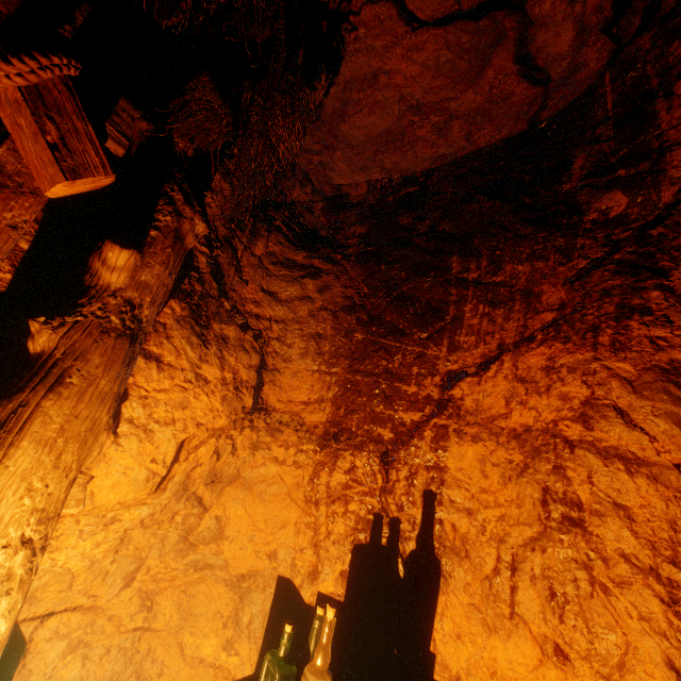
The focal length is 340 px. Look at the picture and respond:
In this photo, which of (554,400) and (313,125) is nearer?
(554,400)

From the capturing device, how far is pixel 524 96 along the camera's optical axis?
7.32 feet

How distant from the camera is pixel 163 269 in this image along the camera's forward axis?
1367mm

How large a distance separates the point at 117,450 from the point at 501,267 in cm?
258

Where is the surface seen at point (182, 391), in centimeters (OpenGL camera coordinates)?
(-96, -31, -207)

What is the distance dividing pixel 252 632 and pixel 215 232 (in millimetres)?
2732

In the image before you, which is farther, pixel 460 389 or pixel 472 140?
pixel 472 140

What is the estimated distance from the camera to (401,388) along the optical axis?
7.66 ft

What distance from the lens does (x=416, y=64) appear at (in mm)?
2203

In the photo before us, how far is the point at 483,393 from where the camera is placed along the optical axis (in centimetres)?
201

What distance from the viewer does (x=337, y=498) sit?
7.26 feet

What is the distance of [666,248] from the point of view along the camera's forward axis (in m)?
1.64

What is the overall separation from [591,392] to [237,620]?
8.40 feet

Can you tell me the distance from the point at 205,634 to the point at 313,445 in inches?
55.4

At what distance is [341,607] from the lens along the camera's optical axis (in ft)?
6.71

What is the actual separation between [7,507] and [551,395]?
2147mm

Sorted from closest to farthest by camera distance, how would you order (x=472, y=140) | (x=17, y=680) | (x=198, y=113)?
(x=198, y=113) < (x=17, y=680) < (x=472, y=140)

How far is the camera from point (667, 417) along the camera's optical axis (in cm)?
134

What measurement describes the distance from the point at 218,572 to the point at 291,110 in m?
2.97

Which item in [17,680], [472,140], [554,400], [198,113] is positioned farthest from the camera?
[472,140]

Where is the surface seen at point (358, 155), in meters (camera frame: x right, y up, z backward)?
(0.15, 1.60, -2.96)

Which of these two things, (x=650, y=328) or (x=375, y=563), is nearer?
(x=650, y=328)

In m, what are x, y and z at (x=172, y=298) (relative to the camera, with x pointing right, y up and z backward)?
(-1.04, 0.26, -2.12)
